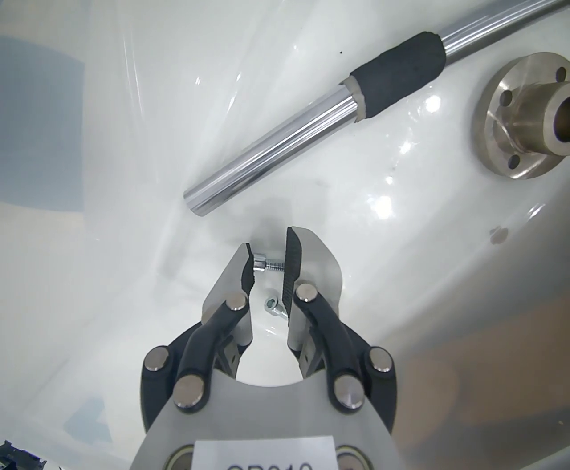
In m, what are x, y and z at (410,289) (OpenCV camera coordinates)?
(0.091, 0.042, 0.145)

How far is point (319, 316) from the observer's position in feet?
0.25

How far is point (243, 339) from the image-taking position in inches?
3.36

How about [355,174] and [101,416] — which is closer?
[355,174]

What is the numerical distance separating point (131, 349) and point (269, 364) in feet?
0.40

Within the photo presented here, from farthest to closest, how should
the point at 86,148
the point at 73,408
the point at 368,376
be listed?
the point at 73,408
the point at 86,148
the point at 368,376

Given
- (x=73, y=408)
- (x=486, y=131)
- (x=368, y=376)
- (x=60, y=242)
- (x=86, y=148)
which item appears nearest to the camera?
(x=368, y=376)

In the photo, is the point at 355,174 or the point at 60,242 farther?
the point at 60,242

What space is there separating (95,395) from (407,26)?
409mm

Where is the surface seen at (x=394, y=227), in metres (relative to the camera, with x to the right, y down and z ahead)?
(0.070, -0.001, 0.128)

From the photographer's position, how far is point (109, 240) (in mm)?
142

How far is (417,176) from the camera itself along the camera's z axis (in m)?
0.12

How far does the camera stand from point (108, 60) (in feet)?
0.33

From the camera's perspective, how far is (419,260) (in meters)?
0.14

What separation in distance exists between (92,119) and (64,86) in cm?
2.3

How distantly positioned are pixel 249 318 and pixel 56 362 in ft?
0.89

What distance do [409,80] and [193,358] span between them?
0.436 feet

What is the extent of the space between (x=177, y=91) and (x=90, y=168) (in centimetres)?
7.1

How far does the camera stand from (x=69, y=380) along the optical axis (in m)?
0.22

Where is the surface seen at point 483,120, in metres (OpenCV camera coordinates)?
(0.098, -0.052, 0.095)

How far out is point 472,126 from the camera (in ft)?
0.34

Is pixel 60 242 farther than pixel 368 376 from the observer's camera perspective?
Yes

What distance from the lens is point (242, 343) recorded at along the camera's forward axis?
0.09 m
